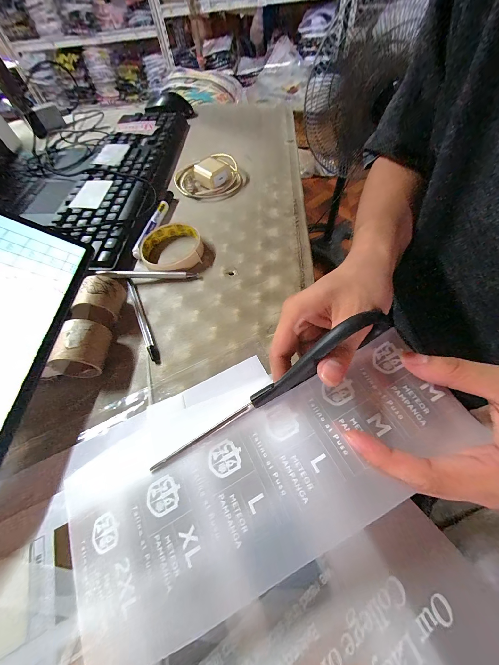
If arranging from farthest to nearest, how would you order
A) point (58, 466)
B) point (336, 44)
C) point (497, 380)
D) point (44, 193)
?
1. point (336, 44)
2. point (44, 193)
3. point (58, 466)
4. point (497, 380)

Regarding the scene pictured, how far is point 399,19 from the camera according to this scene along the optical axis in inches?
62.65

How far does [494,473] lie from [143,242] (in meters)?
0.384

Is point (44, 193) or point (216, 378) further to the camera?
point (44, 193)

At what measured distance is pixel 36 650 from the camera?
0.141 m

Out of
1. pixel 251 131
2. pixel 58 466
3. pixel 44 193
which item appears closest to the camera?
pixel 58 466

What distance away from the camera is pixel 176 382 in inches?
9.02

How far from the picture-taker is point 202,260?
316mm

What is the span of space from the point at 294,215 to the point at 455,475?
0.332 meters

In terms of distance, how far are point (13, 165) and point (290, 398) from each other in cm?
70.5

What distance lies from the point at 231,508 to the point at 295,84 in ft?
8.948

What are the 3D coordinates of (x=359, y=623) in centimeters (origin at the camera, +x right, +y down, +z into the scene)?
(6.3, 16.7, 13.8)

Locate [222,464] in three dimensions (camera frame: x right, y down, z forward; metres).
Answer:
(-0.018, 0.088, 0.160)

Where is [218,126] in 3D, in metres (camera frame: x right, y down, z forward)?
(-0.066, -0.446, 0.519)

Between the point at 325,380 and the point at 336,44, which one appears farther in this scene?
the point at 336,44

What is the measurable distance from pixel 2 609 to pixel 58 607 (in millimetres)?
36

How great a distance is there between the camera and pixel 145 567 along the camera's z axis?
0.144 m

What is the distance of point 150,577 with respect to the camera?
0.141 metres

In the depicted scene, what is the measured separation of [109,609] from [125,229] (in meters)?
0.374

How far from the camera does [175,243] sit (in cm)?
34.2

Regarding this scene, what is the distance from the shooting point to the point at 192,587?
13.4 cm

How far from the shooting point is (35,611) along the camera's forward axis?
0.150 metres

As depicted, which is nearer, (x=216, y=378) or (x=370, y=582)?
(x=370, y=582)
